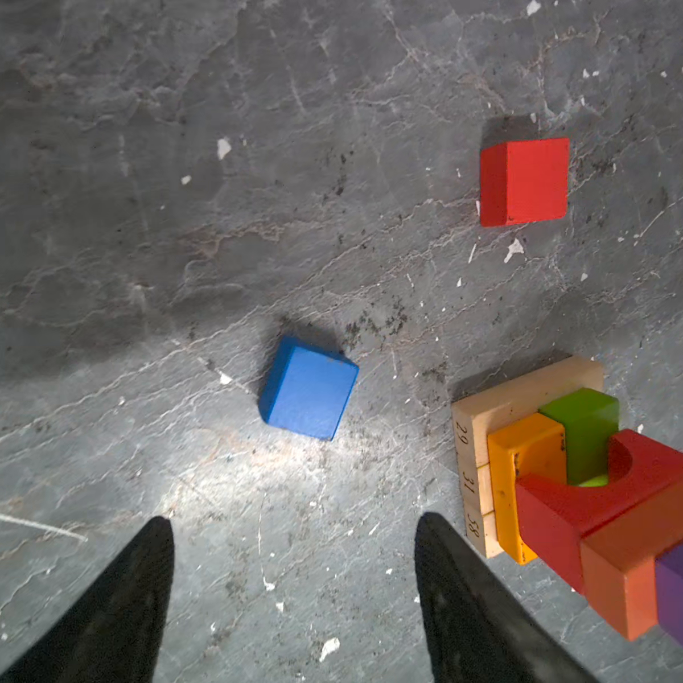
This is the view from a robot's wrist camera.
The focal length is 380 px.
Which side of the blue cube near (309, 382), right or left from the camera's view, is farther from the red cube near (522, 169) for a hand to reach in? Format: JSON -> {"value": "left"}
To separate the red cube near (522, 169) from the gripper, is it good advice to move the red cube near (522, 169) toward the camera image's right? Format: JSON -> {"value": "yes"}
